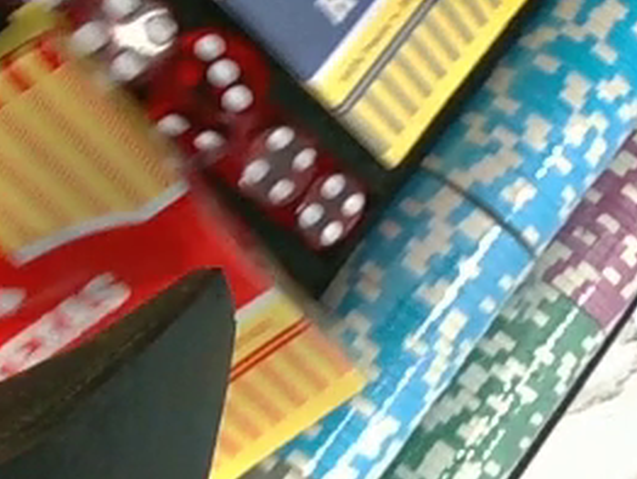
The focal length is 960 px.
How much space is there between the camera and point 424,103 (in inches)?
8.17

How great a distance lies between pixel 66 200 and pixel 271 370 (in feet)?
0.169

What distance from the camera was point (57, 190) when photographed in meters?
0.151

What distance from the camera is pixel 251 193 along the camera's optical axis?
0.193 meters

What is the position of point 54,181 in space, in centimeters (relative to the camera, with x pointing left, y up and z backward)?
(3.9, 0.9, -15.1)

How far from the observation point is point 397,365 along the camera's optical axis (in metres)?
0.209

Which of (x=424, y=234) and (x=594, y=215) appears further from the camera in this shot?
(x=594, y=215)

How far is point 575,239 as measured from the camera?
23.9 centimetres

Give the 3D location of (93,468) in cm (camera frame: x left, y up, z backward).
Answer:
(2.2, -2.2, -10.1)

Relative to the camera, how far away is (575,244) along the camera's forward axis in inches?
9.40

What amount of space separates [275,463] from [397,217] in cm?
5.8

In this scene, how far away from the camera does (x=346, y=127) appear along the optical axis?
0.659 ft

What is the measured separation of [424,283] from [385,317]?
1.1 centimetres

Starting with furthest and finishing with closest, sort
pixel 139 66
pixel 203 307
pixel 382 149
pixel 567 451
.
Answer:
pixel 567 451 → pixel 382 149 → pixel 139 66 → pixel 203 307

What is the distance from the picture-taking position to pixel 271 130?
0.189 meters

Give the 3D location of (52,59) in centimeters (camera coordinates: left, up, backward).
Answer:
(3.7, 2.6, -14.1)

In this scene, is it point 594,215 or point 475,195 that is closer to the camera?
point 475,195

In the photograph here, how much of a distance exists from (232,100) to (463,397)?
0.100 m

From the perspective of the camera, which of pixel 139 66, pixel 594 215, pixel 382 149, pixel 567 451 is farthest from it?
pixel 567 451

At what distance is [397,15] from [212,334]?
84 mm

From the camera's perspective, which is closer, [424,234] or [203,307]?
[203,307]

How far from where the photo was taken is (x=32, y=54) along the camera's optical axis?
141 mm

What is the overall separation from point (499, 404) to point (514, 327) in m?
0.020
